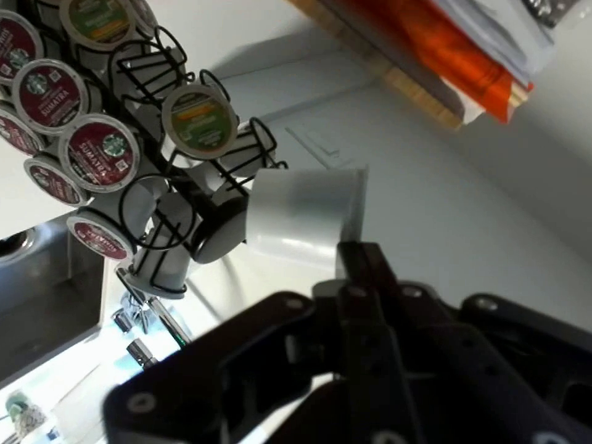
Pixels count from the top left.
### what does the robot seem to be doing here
Picking or placing a coffee pod

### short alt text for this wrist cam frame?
Gripper beside a coffee pod rack near a sink

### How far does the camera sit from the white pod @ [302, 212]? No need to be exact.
The depth of the white pod @ [302, 212] is 0.18 metres.

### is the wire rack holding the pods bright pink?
No, the rack is black

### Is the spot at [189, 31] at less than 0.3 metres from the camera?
No

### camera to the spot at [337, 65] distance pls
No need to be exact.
The distance between the lens and the spot at [337, 65] is 1.06 metres.

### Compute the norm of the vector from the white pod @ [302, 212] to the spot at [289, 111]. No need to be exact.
The segment joining the white pod @ [302, 212] and the spot at [289, 111] has a length of 0.68 metres.

